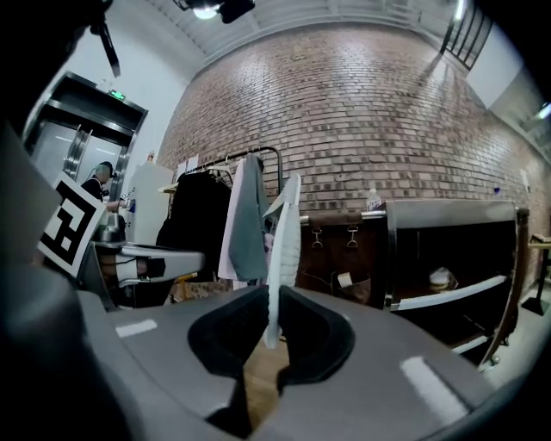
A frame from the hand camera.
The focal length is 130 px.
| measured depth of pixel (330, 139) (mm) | 809 |
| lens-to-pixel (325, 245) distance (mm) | 380 |
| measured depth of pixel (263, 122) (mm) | 1017 |
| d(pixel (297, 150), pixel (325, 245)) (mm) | 781 |
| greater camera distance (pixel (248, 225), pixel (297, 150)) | pixel (297, 150) |
